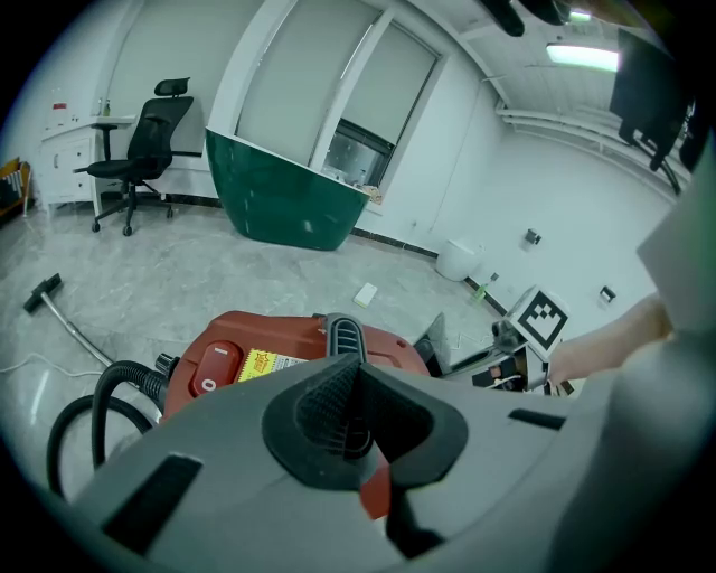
<question>Give the depth of the point at [412, 185] relative to the camera. (Unit: m)</question>
<answer>1.85 m</answer>
<question>Give the depth of the point at [509, 349] relative to the camera. (Unit: m)</question>
<answer>0.16 m</answer>
<question>Give the depth of the point at [302, 157] relative to the camera. (Unit: m)</question>
<answer>1.42 m</answer>
